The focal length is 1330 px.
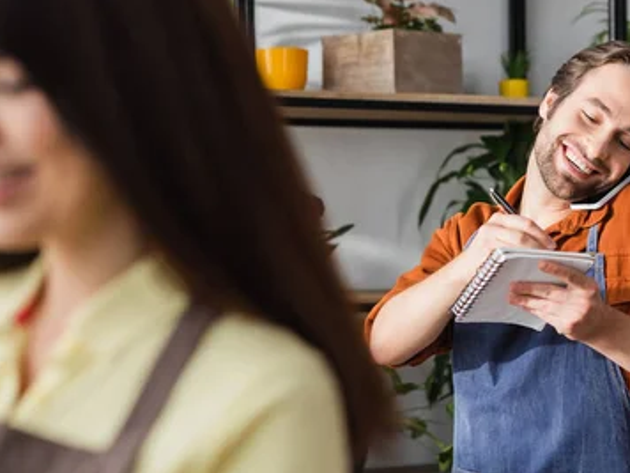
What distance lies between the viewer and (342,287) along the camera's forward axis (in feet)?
2.26

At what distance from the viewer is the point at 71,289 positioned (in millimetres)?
697

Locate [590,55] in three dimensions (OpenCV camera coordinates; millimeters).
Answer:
(422, -277, 2065)

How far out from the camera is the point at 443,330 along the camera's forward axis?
206 cm

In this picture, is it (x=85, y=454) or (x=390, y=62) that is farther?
(x=390, y=62)

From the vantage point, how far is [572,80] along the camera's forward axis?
207 cm

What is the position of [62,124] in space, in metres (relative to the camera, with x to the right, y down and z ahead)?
(-0.11, -0.05, 0.58)

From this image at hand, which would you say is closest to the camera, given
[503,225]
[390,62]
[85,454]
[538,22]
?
[85,454]

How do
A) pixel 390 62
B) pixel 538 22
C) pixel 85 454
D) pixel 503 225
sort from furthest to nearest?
pixel 538 22 > pixel 390 62 > pixel 503 225 > pixel 85 454

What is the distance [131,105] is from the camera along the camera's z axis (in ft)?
1.93

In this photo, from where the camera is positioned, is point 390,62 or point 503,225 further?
point 390,62

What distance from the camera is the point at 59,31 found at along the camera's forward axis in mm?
574

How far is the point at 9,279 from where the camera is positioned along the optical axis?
0.76 meters

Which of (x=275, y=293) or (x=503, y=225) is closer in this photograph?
(x=275, y=293)

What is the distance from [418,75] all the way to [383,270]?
570 mm

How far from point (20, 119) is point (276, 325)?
16 centimetres

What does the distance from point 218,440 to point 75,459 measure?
8 centimetres

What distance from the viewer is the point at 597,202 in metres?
2.02

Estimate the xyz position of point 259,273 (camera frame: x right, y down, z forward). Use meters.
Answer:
(-0.03, 0.02, 0.65)

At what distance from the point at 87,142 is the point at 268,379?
133mm

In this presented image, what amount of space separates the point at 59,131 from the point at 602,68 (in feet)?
5.12

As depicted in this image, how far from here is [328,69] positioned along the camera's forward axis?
3.14 metres

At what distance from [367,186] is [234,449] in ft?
9.22
